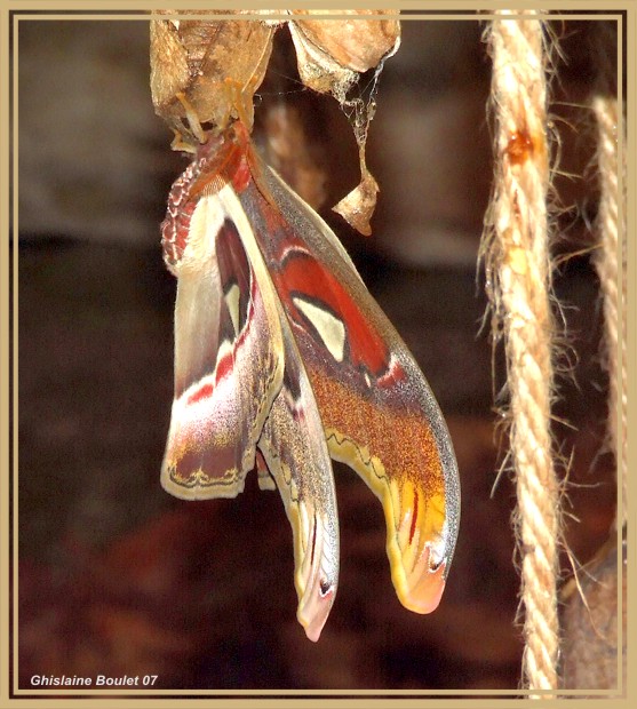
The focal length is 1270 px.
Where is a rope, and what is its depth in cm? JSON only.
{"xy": [527, 319], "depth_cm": 33.7}
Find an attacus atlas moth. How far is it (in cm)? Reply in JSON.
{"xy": [299, 377], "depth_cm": 31.0}
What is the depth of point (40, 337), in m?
0.365
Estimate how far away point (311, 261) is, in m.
0.316
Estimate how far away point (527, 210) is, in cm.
33.1
